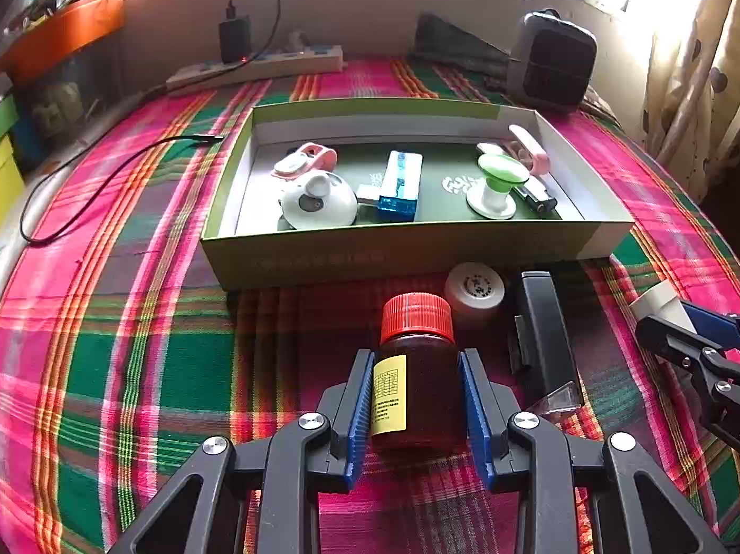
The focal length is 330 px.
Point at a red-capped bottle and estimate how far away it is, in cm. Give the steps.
Position in the image: (416, 370)
Opposite edges: (373, 372), (458, 372)
Apparent size = 458 - 373 = 85 px
True size: about 2.8 cm
Distance from the camera = focal length * true size / apparent size = 330 * 2.8 / 85 = 10.9 cm
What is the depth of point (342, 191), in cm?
17.0
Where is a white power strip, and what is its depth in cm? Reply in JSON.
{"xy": [257, 67], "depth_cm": 32.8}
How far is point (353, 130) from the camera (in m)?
0.24
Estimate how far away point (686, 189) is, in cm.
47.5
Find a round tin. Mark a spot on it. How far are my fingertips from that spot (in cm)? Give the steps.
Where the fingertips would meet: pixel (414, 359), depth: about 13.1 cm
Round tin: pixel (475, 289), depth: about 14.2 cm
Forward = object depth - fingertip depth = 14.2 - 13.1 = 1.1 cm
Right of the fingertips: about 2.7 cm
Down from the fingertips: about -2.9 cm
Straight-line distance = sqrt(forward^2 + right^2 + down^2) = sqrt(1.1^2 + 2.7^2 + (-2.9)^2) = 4.1 cm
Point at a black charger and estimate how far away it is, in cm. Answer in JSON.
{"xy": [235, 41], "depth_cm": 30.3}
